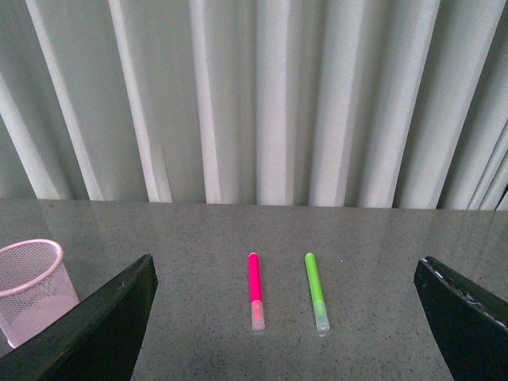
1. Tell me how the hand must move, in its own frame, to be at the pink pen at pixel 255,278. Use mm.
Should be 8 mm to the left, 262 mm down and 257 mm forward.
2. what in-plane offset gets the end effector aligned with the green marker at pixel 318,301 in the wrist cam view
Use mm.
76 mm to the right and 261 mm down, then it's aligned.
